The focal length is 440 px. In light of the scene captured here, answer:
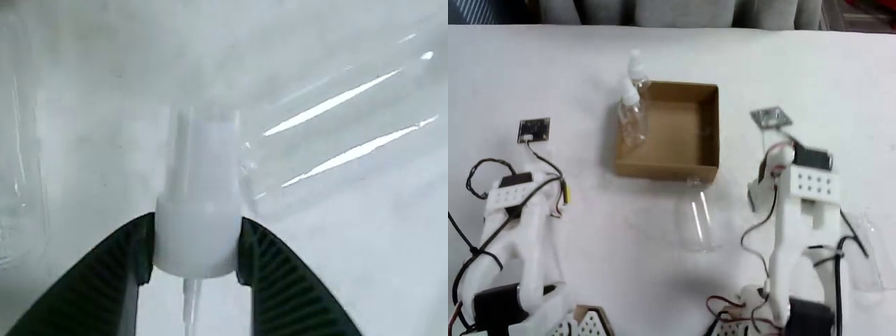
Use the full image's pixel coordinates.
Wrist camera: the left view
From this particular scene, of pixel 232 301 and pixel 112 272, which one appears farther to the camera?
pixel 232 301

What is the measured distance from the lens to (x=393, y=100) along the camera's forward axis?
7.05 inches

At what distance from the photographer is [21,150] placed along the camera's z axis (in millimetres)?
186

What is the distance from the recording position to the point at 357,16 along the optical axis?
167mm

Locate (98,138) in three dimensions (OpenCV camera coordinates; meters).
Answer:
(-0.053, -0.012, 0.184)

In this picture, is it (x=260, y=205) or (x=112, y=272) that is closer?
(x=112, y=272)

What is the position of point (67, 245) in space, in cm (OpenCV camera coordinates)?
(-7.2, 3.6, 20.1)

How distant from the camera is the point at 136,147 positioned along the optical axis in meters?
0.185

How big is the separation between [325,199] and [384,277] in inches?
1.98

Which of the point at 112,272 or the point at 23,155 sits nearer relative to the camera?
the point at 112,272

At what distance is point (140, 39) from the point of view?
6.73 inches

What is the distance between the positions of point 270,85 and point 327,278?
0.314ft

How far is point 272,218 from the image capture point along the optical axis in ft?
0.647

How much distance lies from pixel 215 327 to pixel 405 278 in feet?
0.308

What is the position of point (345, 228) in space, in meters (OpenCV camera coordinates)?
(0.055, 0.027, 0.199)

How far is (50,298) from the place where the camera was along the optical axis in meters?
0.094

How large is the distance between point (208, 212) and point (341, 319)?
0.044 m

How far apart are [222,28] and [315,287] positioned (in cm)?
10.5

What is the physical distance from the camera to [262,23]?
6.59 inches

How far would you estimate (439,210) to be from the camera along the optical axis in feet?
0.647

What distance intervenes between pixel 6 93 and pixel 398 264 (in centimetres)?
18.6
